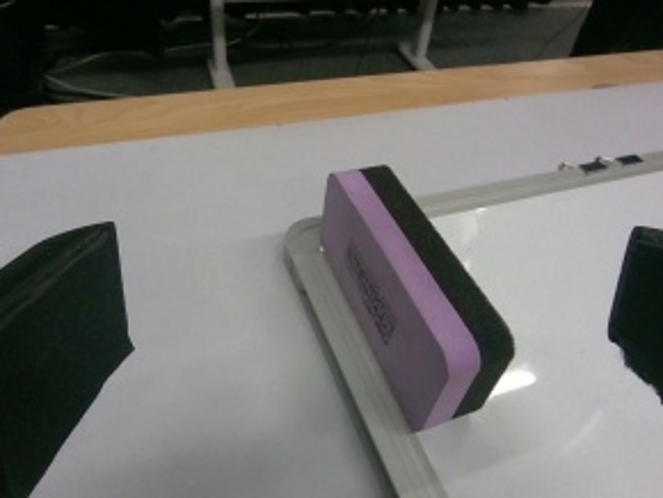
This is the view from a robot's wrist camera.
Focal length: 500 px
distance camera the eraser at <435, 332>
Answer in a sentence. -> Looking through the camera, the eraser at <435, 332> is about 16.3 cm away.
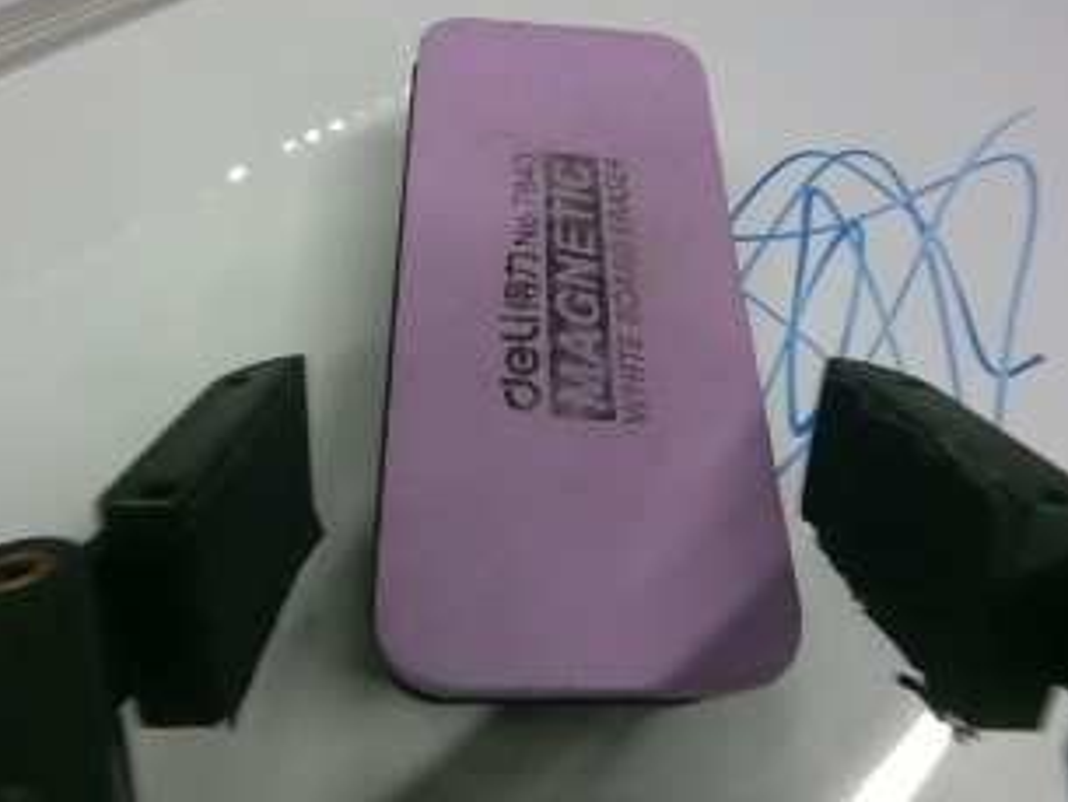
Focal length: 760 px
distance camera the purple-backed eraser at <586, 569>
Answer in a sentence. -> Looking through the camera, the purple-backed eraser at <586, 569> is about 8.0 cm away.
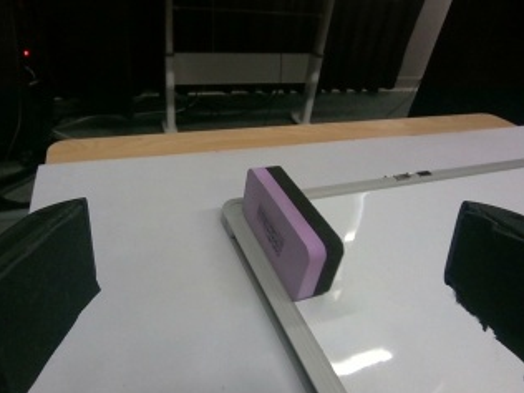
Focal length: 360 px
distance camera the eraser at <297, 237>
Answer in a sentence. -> Looking through the camera, the eraser at <297, 237> is about 23.7 cm away.
